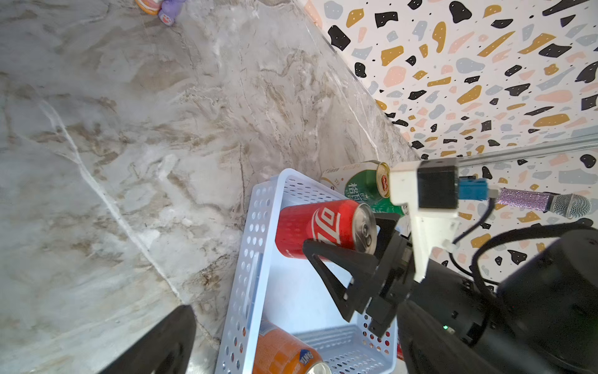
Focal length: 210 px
What is the Euclidean distance from the gripper fingertips to the red can near (339, 222)?
(A) 2.5 inches (B) 1.3 inches (C) 4.8 inches
(C)
Find how much the orange can near (283, 355) is above or below the end effector axis, per the wrist camera.
(A) up 5.8 inches (B) down 5.8 inches
(B)
If the gripper were to line up with the orange can near (283, 355), would it shift left or right?
(A) right (B) left
(B)
